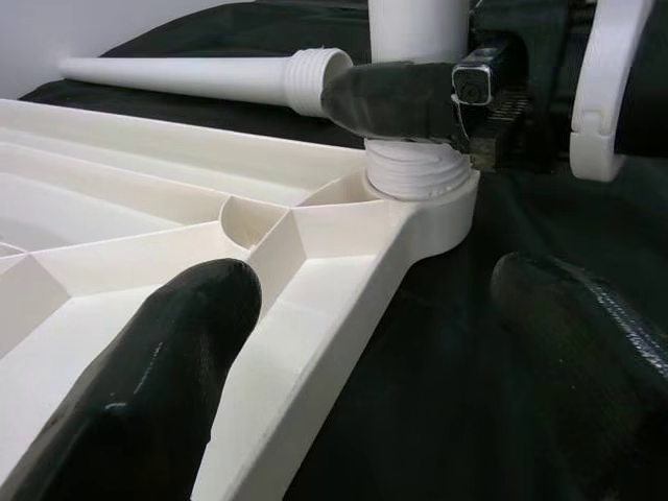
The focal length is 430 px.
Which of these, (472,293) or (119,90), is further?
(119,90)

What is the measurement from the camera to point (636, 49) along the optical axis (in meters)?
0.105

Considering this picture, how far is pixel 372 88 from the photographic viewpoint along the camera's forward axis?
0.495ft

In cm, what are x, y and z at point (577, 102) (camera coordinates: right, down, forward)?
(6.6, -4.0, 11.6)

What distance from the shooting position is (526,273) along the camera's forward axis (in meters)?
0.087

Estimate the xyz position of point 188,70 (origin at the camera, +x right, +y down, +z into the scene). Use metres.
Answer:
(-0.116, -0.140, 0.333)

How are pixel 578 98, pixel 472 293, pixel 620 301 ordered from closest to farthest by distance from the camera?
pixel 620 301, pixel 578 98, pixel 472 293

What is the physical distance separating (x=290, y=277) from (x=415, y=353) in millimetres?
67

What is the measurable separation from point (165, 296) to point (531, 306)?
68 mm

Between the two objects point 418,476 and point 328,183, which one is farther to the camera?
point 328,183

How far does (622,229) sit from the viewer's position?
0.671ft

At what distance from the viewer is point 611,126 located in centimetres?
11.3

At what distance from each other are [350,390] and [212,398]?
0.321 ft

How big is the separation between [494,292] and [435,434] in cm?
7.0

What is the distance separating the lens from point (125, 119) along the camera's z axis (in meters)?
0.262

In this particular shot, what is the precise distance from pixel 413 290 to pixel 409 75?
0.094 metres

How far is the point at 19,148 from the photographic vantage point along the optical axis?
309 millimetres

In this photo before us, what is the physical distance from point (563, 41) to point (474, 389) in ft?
0.378

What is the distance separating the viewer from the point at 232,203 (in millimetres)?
213

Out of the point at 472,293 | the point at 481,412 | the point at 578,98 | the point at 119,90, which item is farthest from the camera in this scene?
the point at 119,90

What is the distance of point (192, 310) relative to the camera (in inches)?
2.81

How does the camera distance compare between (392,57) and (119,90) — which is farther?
(119,90)

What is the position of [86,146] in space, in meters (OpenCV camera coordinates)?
(-0.172, -0.070, 0.291)
